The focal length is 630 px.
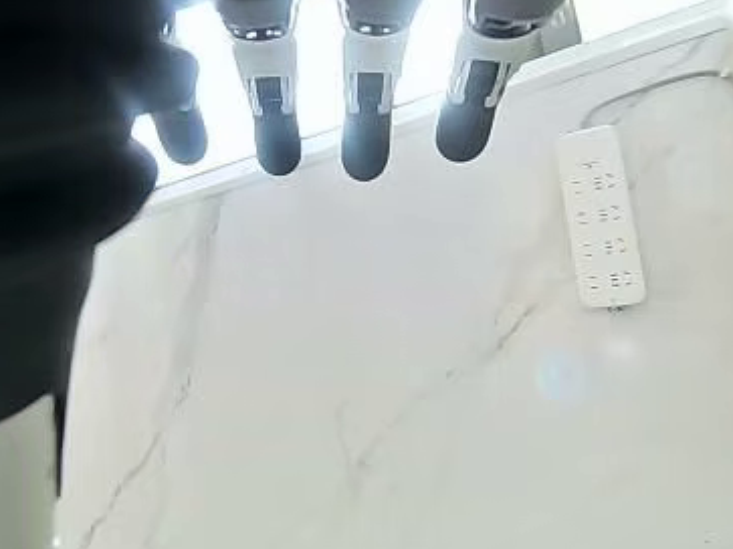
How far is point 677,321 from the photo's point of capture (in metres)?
0.778

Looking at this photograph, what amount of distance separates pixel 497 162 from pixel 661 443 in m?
0.383

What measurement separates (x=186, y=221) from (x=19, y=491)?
3.293 ft

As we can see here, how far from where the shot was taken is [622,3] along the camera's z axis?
0.789 metres

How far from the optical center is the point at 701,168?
76.5 centimetres

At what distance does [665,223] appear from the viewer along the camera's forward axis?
0.781 metres

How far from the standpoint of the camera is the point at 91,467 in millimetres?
1132

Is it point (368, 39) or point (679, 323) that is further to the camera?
point (679, 323)

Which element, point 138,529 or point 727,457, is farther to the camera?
point 138,529

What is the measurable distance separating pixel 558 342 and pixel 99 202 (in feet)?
2.665

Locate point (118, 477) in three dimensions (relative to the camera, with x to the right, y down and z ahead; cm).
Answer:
(-44.0, 35.9, 110.6)

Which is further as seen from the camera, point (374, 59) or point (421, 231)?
point (421, 231)

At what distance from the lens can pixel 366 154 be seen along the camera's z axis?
193 millimetres

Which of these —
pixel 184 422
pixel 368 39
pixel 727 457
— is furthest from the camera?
pixel 184 422

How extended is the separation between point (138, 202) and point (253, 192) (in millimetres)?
934

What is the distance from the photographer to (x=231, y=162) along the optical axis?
39.43 inches

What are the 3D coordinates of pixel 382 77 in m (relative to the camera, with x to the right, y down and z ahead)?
(0.004, -0.050, 0.160)

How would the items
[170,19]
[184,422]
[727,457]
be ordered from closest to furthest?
[170,19]
[727,457]
[184,422]

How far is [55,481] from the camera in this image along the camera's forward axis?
8.2 centimetres

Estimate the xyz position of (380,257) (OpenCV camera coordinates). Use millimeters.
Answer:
(18, -24, 909)

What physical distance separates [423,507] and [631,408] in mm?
297

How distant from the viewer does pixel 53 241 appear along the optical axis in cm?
5.9

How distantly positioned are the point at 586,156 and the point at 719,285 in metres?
0.204
